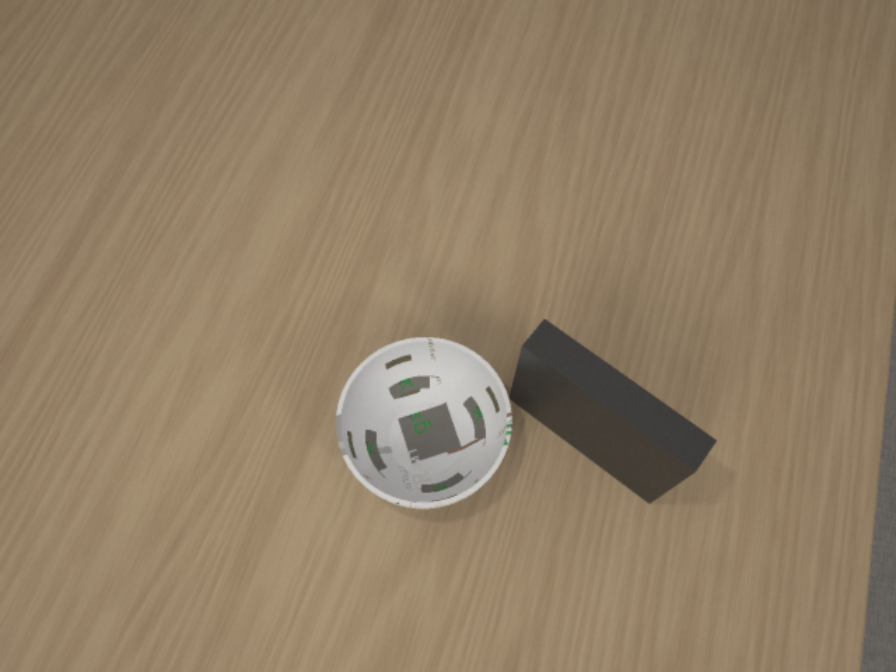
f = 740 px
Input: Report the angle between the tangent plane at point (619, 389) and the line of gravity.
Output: 90°.
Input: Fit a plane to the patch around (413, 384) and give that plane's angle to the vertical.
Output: 43°.
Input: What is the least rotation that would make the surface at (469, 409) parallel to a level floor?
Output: 45°.
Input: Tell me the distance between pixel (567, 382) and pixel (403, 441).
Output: 0.125 meters.
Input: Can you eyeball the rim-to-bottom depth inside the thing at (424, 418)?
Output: 0.044 meters.
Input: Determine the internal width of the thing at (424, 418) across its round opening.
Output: 0.097 meters.
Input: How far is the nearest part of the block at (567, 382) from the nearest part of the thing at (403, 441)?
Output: 0.009 meters.
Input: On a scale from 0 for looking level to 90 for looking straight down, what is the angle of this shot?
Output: 67°.
